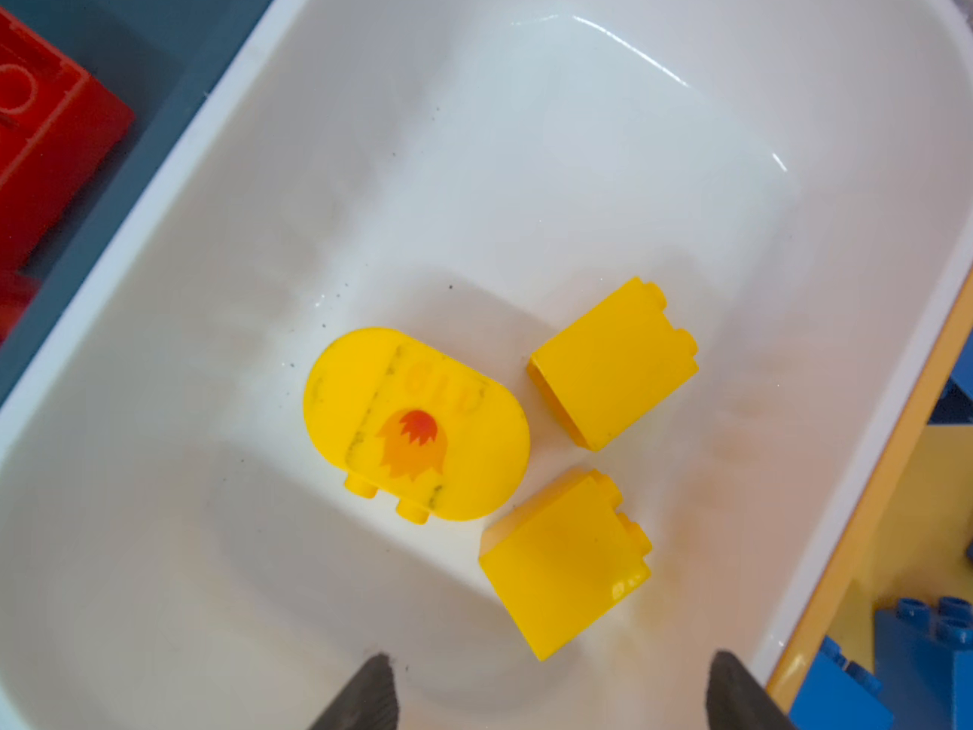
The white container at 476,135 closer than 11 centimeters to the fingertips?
No

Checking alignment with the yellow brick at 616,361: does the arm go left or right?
Right

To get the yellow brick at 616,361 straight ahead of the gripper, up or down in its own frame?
Up

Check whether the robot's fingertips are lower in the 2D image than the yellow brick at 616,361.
Yes

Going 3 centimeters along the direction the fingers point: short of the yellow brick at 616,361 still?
Yes

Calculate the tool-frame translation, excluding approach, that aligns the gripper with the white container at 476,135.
Left: 2.2 centimeters, then up: 8.3 centimeters

